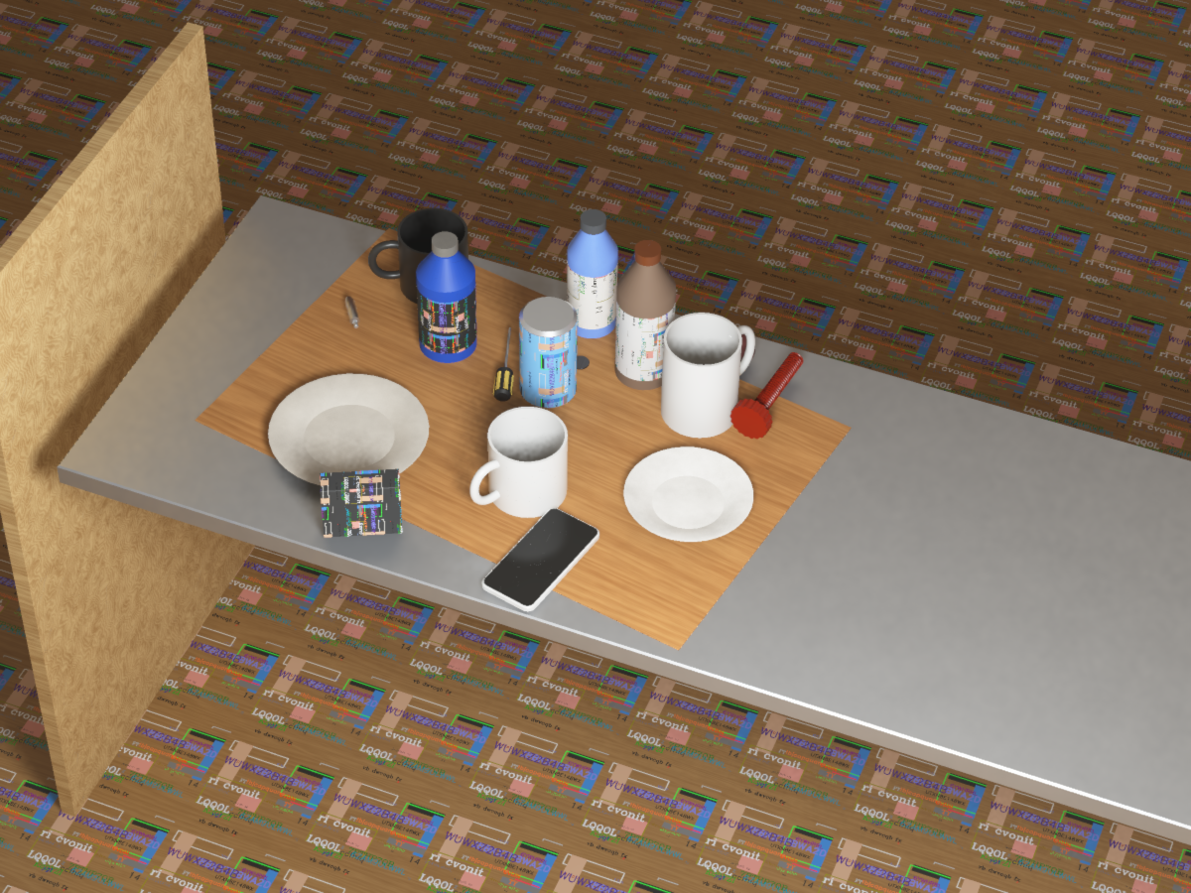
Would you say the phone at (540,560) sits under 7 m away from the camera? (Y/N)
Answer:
Y
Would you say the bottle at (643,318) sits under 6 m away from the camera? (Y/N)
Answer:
Y
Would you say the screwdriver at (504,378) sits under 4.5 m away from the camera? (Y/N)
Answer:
Y
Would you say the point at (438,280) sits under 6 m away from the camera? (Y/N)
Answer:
Y
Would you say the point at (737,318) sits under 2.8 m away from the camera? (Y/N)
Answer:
N
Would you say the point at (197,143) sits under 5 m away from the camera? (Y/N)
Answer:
Y
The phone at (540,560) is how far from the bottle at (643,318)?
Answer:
about 0.32 m
